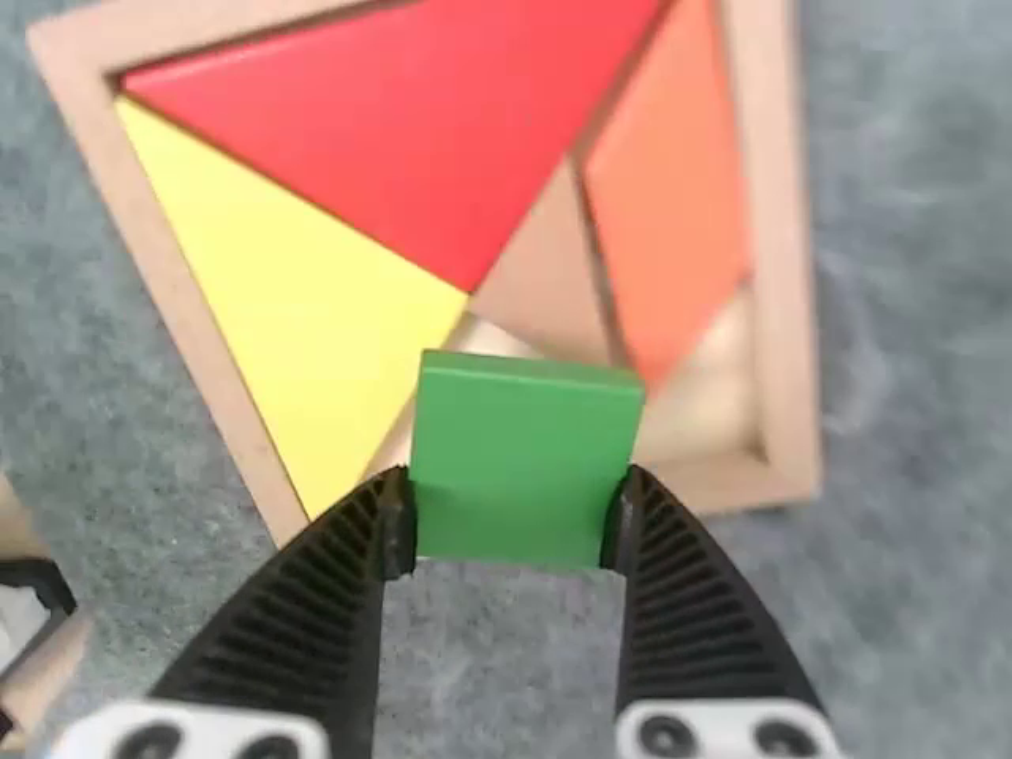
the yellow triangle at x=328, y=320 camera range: 13.8 cm
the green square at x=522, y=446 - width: 3.7 cm
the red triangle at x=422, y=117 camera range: 12.1 cm
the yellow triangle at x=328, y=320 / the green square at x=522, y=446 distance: 4.7 cm
